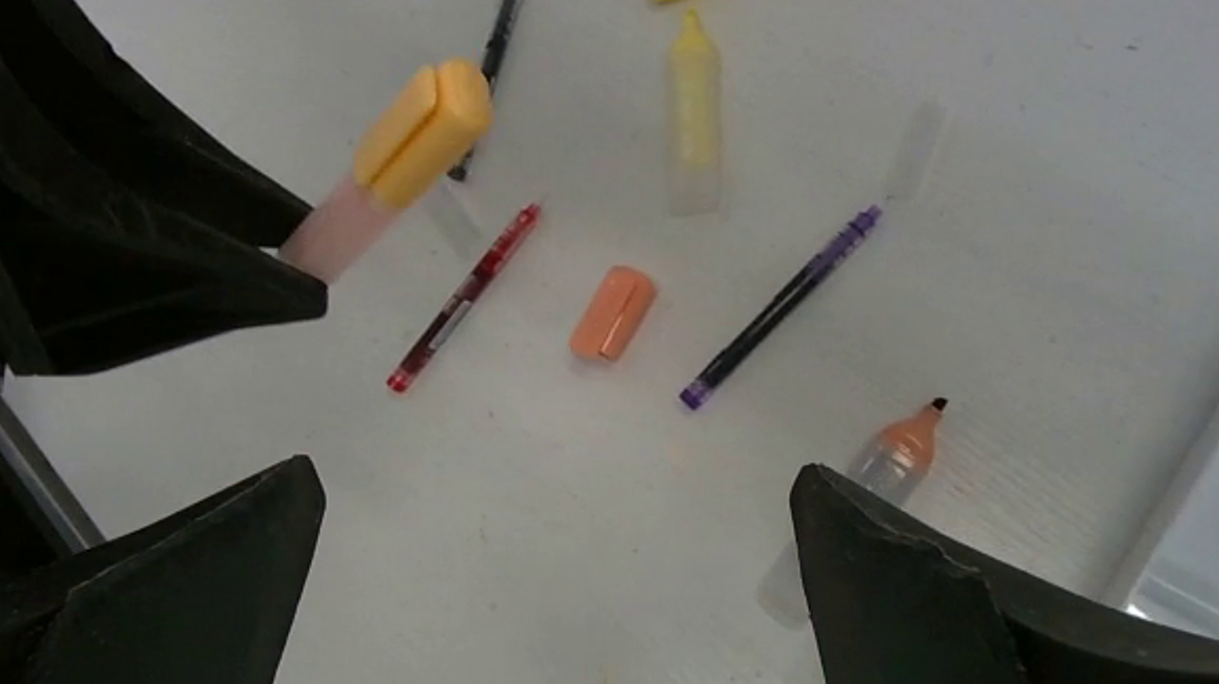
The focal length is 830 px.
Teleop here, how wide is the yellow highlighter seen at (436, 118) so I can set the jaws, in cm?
Around 2.1 cm across.
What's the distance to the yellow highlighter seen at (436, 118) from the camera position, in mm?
The yellow highlighter seen at (436, 118) sits about 208 mm away.
